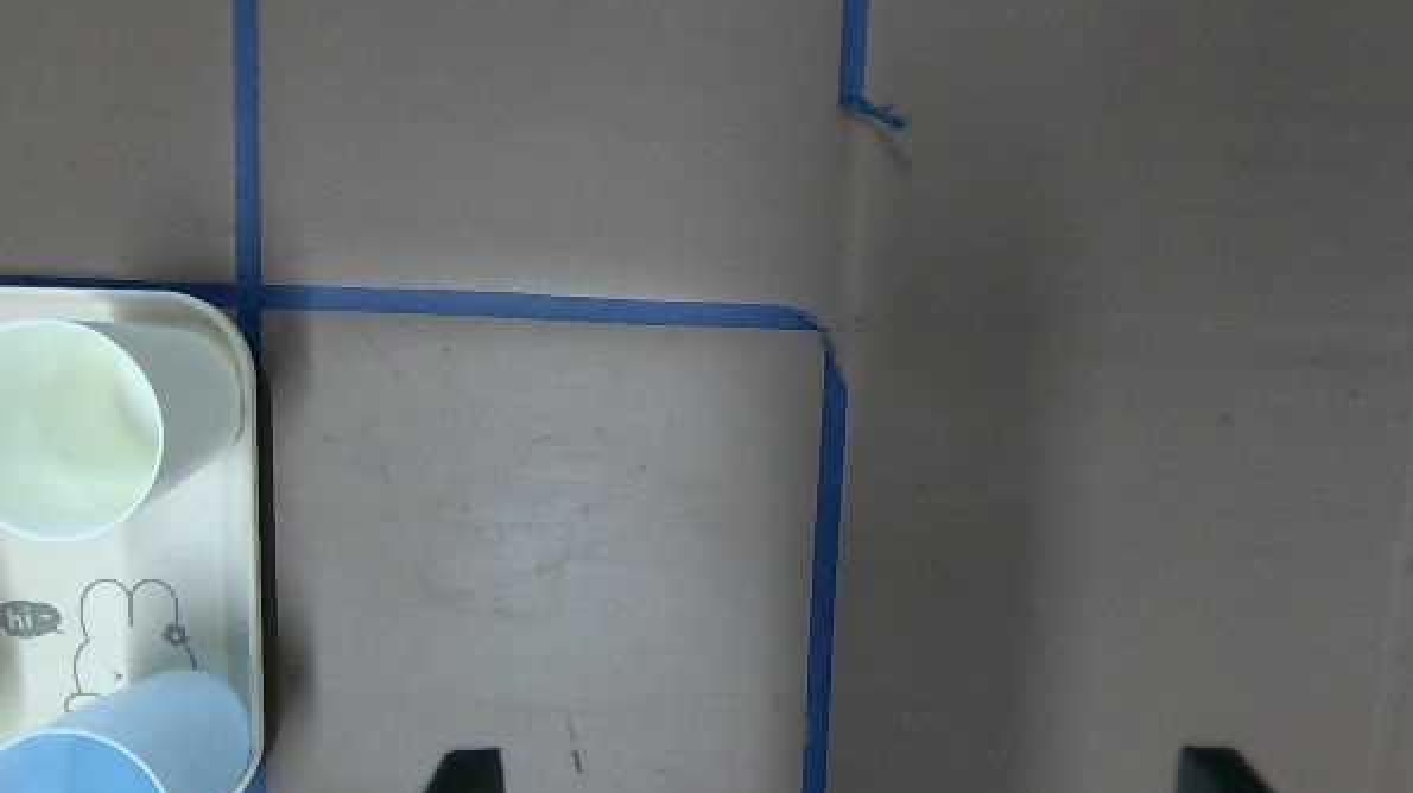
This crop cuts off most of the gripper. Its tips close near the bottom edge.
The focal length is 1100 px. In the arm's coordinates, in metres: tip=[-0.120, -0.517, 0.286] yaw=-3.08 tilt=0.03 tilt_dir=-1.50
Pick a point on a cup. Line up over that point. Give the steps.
Cup: at (112, 787)
Going straight down, the gripper lands at: (802, 456)
Gap right in the picture ≈ -0.287 m
Gap up in the picture ≈ -0.131 m
Picture right, in the arm's axes = (cos(yaw), sin(yaw)) = (cos(-3.08), sin(-3.08)) = (-0.998, -0.062)
Picture up, in the arm's axes = (-sin(yaw), cos(yaw)) = (0.062, -0.998)
Move = gap right * picture right + gap up * picture up = -0.287 * (-0.998, -0.062) + (-0.131) * (0.062, -0.998) = (0.278, 0.149) m
Goal = tip + move = (-0.120, -0.517) + (0.278, 0.149) = (0.158, -0.368) m
Distance to move = sqrt(0.278^2 + 0.149^2) = 0.315 m
Lined up before the move (within 0.02 m)? 0.315 >= 0.02, so no
